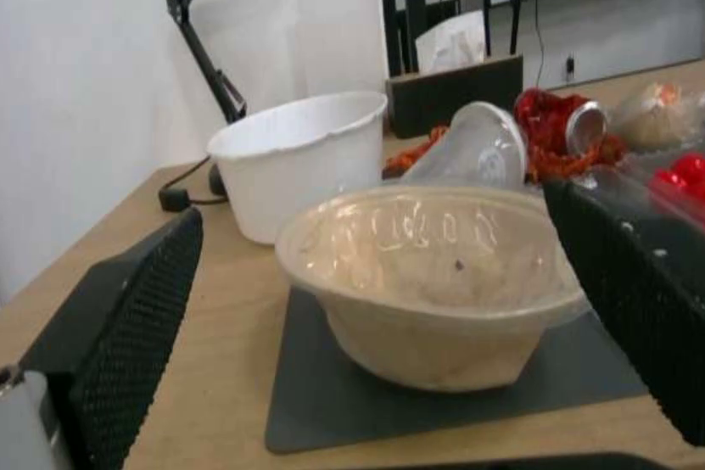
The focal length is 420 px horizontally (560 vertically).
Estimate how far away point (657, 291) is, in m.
0.077
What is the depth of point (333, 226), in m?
0.332
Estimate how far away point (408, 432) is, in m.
0.235
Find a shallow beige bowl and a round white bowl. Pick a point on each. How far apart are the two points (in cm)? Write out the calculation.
Shallow beige bowl: at (428, 284), depth ≈ 30.9 cm
Round white bowl: at (301, 157), depth ≈ 41.8 cm
Gap in the image plane ≈ 12.8 cm
Depth gap = 41.8 − 30.9 = 10.9 cm
Distance = √(gap in the image plane² + depth gap²) = √(12.8² + 10.9²) = 16.8 cm
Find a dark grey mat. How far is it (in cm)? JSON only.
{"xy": [311, 405], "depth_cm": 26.3}
